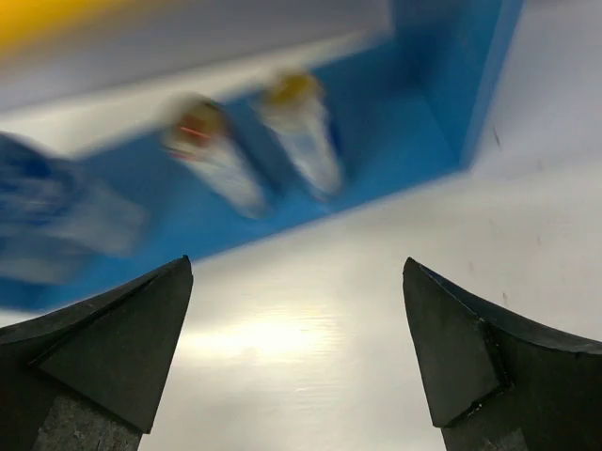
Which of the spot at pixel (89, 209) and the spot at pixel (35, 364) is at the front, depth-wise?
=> It's the spot at pixel (35, 364).
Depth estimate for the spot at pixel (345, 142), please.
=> 39.4 cm, roughly.
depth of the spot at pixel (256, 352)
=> Its depth is about 35.1 cm.
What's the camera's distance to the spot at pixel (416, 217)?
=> Around 35.8 cm.
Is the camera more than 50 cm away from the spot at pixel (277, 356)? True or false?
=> False.
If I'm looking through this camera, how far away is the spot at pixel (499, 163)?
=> Maybe 35.6 cm.
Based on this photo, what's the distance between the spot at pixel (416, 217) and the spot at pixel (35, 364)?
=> Around 33.1 cm.
